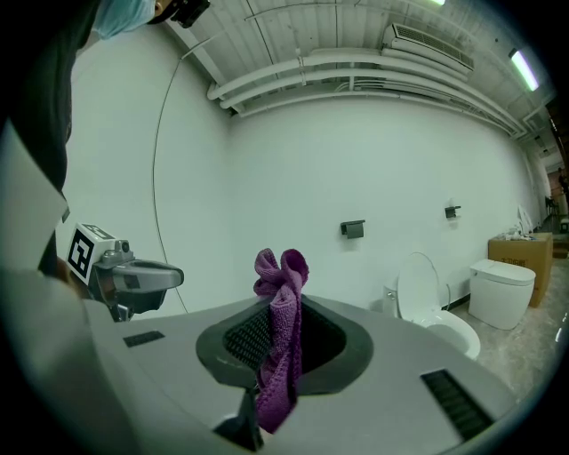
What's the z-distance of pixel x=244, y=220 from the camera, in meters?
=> 1.279 m
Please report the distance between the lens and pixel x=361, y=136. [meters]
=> 1.039 m
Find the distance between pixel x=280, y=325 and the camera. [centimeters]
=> 7.8 cm
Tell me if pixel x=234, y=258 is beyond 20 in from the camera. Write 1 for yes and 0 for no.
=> 1
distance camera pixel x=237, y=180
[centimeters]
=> 132.1 cm
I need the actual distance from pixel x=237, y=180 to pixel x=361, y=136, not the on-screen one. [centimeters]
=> 131.3 cm
